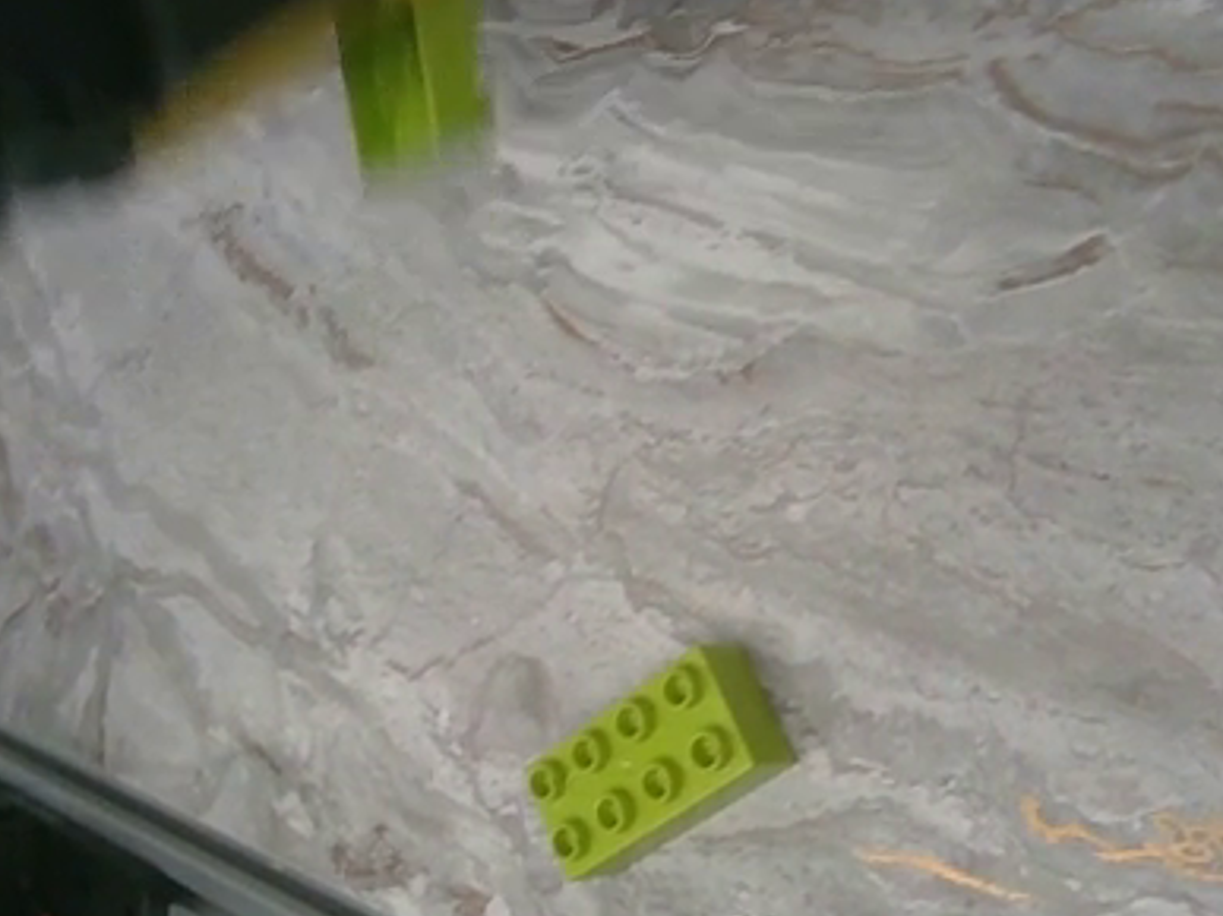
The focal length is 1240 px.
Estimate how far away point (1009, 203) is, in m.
0.265
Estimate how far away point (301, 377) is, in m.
0.418
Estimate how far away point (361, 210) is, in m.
0.402
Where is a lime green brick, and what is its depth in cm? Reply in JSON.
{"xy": [687, 740], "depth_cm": 28.2}
